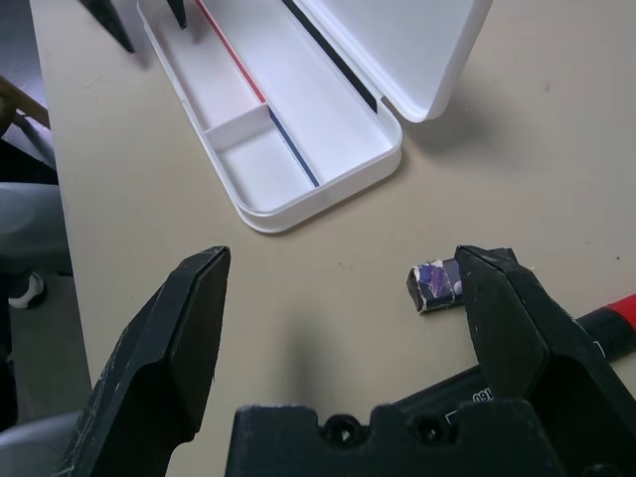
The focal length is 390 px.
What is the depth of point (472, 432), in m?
0.058
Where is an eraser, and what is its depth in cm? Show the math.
Position in the image: (435, 284)
Edges: (430, 262), (440, 309)
Size in the image = sqrt((440 - 430)^2 + (309 - 262)^2) = 48 px
True size: about 1.9 cm
Distance = focal length * true size / size in the image = 390 * 1.9 / 48 = 15.4 cm
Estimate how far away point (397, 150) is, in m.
0.180
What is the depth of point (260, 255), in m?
0.176
